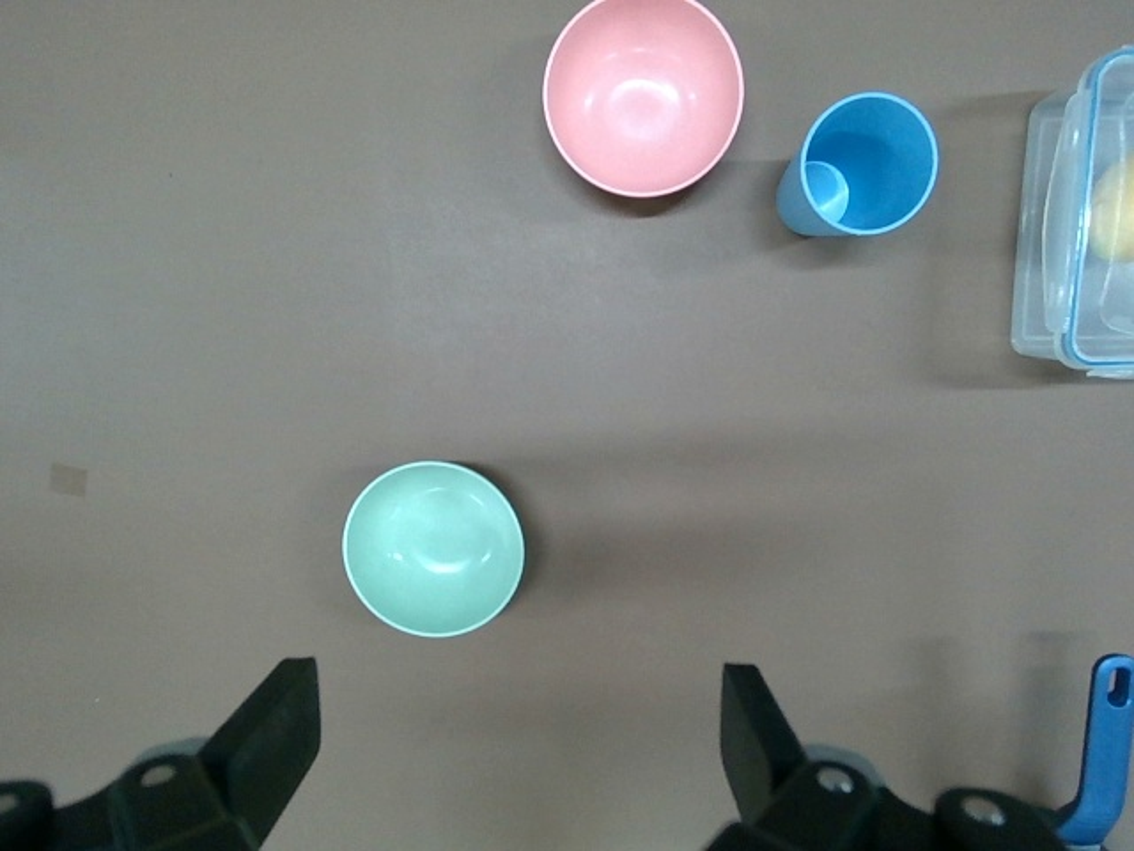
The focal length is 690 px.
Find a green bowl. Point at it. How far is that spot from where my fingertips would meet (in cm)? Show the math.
Where the fingertips would meet: pixel (526, 678), depth ≈ 16.4 cm
Green bowl: pixel (431, 536), depth ≈ 55.2 cm
Forward = object depth - fingertip depth = 55.2 - 16.4 = 38.8 cm
Right of the fingertips ≈ -10.2 cm
Down from the fingertips ≈ 2.7 cm
Straight-line distance = √(forward² + right² + down²) = √(38.8² + (-10.2)² + 2.7²) = 40.2 cm
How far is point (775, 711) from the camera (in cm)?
12.7
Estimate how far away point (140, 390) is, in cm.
54.8
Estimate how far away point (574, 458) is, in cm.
54.9
